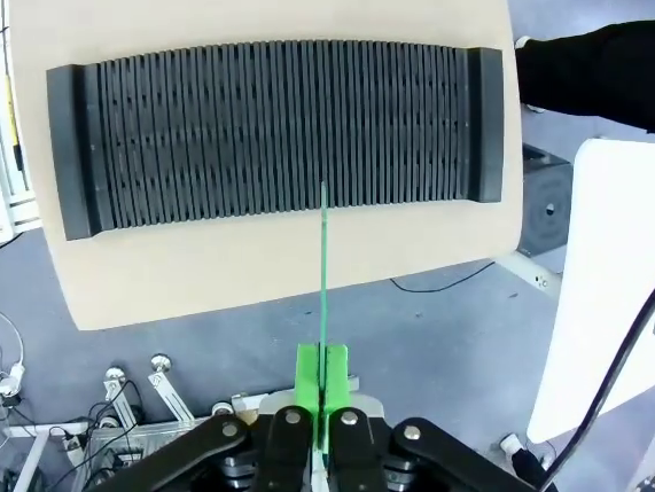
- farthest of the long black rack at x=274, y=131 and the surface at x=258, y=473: long black rack at x=274, y=131
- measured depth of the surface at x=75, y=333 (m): 1.321
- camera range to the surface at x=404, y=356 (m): 1.683
